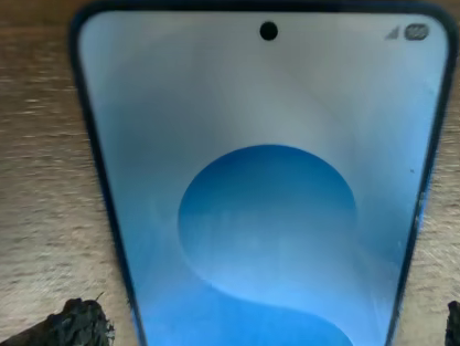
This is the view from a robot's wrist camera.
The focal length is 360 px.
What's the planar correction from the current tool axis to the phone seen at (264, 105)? Left by 0.1 in and up by 2.2 in.
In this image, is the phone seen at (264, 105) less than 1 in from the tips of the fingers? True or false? False.
